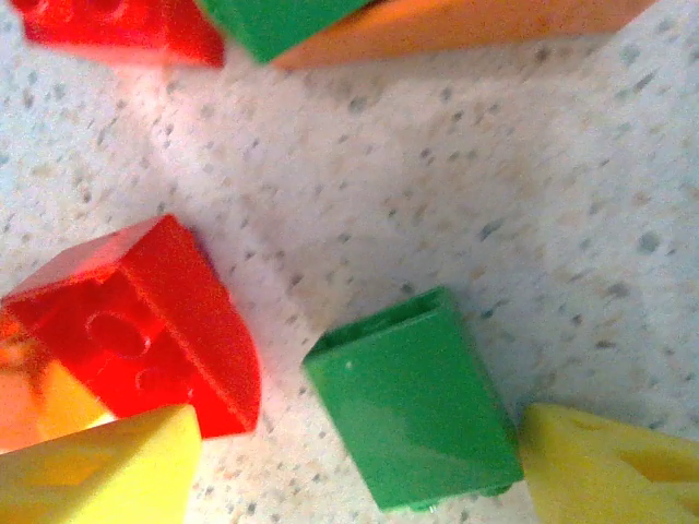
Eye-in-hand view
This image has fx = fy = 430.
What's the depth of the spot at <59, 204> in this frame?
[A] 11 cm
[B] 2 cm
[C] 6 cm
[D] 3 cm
A
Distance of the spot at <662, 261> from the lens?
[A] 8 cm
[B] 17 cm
A
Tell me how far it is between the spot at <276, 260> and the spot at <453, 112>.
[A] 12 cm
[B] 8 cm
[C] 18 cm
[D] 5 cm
D
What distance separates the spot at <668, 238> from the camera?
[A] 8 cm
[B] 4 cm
A
